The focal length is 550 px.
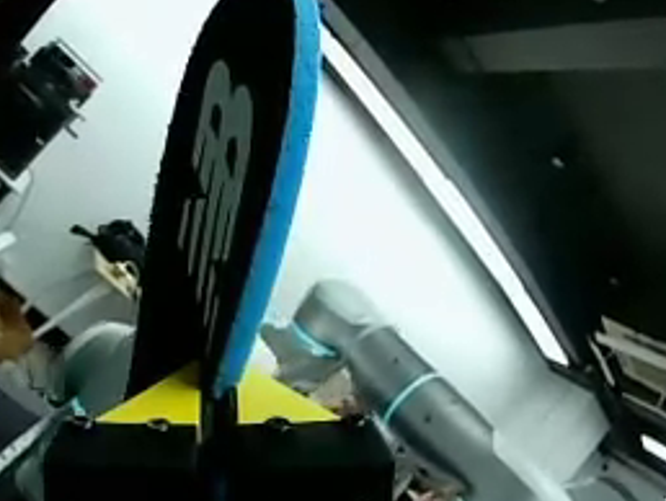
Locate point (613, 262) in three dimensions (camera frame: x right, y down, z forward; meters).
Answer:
(2.336, 0.184, 4.125)

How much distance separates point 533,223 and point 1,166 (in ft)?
11.451

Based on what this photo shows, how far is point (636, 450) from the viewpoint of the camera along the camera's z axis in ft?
15.150

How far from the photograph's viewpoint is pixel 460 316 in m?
4.339

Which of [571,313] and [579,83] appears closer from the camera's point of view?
[579,83]

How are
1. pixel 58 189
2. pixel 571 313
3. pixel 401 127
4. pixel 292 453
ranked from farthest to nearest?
pixel 571 313 → pixel 401 127 → pixel 58 189 → pixel 292 453

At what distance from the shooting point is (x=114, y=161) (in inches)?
114.69

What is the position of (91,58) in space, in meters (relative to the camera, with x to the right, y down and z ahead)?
(-1.345, -1.067, 2.712)

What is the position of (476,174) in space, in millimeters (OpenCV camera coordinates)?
(972, -479, 3567)

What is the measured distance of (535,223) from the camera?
389.6 centimetres

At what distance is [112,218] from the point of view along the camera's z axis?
117.70 inches

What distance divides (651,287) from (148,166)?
12.660ft

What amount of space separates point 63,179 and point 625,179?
11.564ft

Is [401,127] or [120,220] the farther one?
[401,127]

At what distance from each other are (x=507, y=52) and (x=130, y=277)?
234.3 centimetres

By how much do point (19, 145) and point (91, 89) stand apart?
19.04 inches

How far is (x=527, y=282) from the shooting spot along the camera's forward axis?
12.873 ft

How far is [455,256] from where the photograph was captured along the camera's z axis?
4194 millimetres

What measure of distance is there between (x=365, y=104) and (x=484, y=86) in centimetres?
82.0

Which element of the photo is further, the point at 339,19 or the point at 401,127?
the point at 401,127

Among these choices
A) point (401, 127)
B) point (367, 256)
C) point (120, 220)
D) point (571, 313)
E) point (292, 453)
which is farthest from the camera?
point (571, 313)

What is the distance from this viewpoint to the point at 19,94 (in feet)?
7.451

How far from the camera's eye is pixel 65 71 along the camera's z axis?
2.405m
